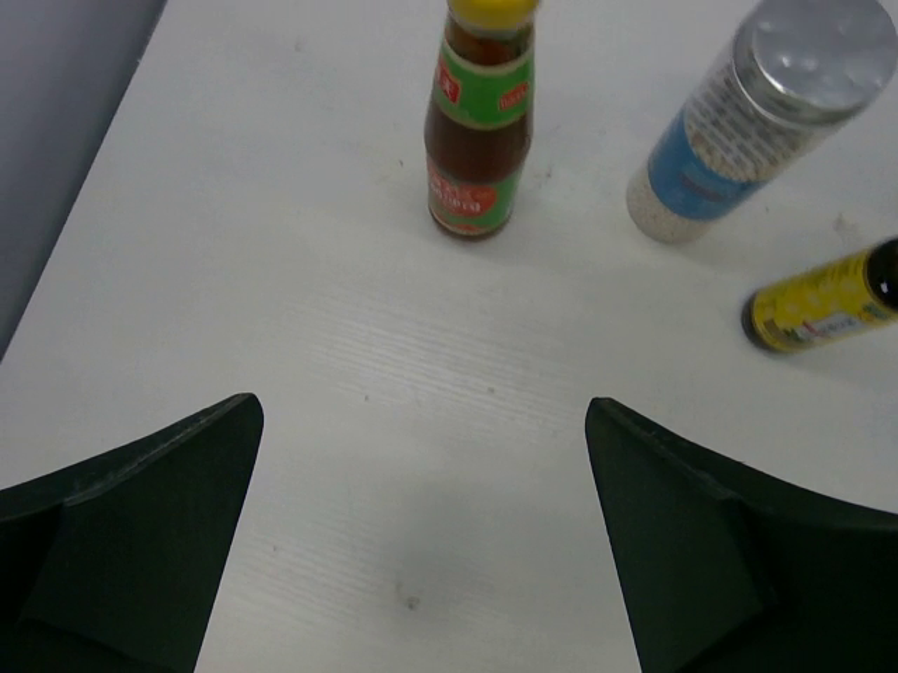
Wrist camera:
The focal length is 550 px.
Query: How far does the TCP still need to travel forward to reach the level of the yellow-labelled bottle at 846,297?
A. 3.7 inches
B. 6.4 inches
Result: A. 3.7 inches
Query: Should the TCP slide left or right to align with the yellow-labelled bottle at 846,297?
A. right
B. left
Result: A. right
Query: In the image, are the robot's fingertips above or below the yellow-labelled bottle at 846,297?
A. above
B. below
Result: B. below
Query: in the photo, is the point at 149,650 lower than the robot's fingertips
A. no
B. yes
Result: B. yes
